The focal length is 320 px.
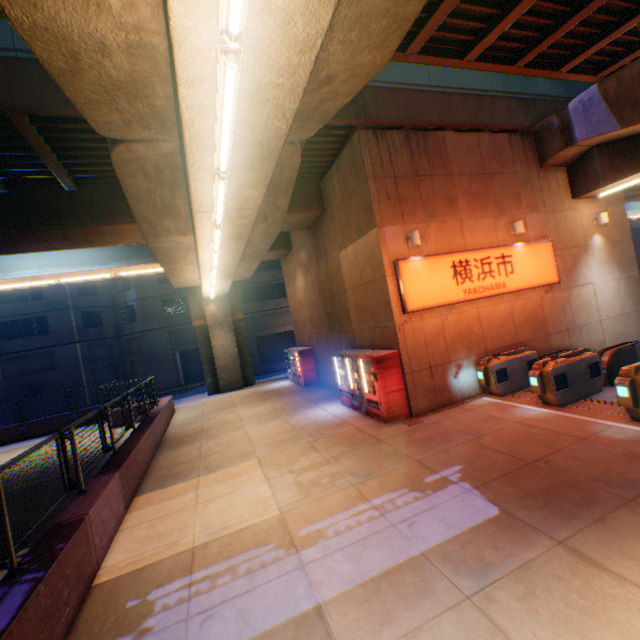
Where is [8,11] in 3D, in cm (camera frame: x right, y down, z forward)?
(-300, -298, 309)

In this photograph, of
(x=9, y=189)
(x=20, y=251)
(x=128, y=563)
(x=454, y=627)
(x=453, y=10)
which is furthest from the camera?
(x=20, y=251)

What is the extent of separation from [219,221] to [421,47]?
20.3 ft

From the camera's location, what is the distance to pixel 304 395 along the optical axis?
50.5ft

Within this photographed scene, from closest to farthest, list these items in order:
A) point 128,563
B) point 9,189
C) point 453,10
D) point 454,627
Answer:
point 454,627 → point 128,563 → point 453,10 → point 9,189

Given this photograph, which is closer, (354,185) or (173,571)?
(173,571)

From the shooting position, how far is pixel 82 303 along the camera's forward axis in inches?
1121

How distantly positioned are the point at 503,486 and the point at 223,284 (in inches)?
577

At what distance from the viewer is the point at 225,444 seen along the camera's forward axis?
34.0 feet

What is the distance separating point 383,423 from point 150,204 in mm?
8940

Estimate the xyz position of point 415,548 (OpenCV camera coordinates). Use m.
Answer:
(1.32, 3.15, 4.41)

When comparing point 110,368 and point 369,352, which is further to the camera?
point 110,368

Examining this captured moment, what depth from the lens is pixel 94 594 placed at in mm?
4703

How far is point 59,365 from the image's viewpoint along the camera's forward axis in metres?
27.1

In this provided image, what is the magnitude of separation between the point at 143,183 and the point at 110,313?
2773 centimetres

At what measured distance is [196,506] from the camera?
6.71 m

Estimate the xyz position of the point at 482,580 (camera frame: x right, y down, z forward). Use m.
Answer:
(1.89, 3.04, 3.73)

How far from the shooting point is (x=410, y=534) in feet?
15.4

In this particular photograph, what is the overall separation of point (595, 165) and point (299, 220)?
11.1 meters

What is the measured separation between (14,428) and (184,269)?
13.7 metres

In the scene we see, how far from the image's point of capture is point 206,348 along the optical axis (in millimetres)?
20719

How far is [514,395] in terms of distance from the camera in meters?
9.77

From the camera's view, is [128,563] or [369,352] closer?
[128,563]
